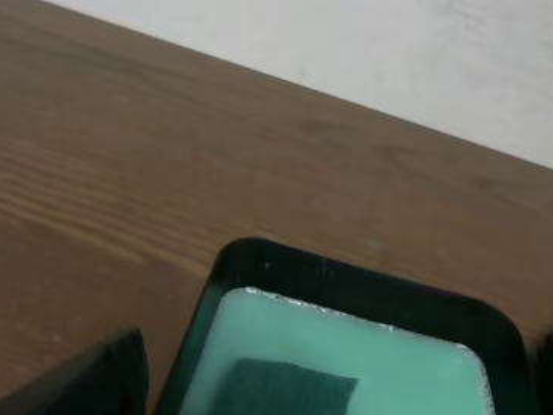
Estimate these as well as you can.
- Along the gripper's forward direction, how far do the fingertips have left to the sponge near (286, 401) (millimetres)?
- 110 millimetres
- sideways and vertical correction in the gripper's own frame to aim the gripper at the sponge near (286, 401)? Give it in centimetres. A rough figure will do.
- left: 3 centimetres / down: 14 centimetres
